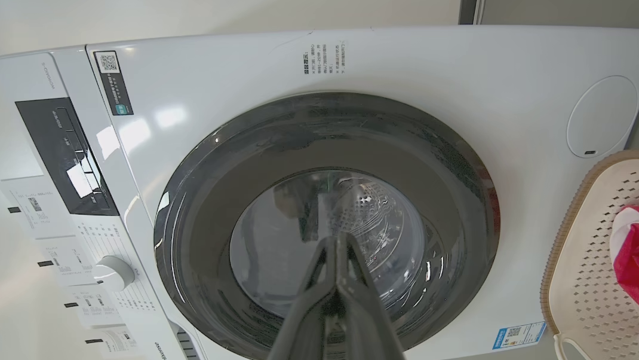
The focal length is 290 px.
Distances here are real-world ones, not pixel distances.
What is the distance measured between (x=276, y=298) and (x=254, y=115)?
31.2 cm

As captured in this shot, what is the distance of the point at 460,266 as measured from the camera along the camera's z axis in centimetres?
43.0

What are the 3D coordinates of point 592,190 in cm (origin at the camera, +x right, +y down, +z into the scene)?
(35.2, 1.1, 35.2)

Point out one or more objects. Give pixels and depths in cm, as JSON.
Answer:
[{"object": "basket", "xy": [586, 265], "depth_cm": 41.0}]

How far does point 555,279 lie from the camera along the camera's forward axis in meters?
0.420

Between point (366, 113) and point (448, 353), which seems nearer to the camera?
point (366, 113)

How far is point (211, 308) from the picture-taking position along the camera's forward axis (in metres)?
0.448

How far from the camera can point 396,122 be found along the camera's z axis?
0.353 meters

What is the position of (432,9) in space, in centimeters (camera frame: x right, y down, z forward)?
(29.9, -44.8, 80.4)

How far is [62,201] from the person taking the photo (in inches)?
16.86

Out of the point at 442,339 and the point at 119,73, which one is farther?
the point at 442,339

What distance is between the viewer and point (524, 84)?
36.7 centimetres

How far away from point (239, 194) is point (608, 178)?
46.4 centimetres

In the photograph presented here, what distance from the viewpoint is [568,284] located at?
1.383ft

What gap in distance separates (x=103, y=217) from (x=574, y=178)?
0.711 metres

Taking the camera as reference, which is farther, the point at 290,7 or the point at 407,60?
the point at 290,7

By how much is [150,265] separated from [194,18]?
1.992 ft

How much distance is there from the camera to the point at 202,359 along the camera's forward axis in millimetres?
538
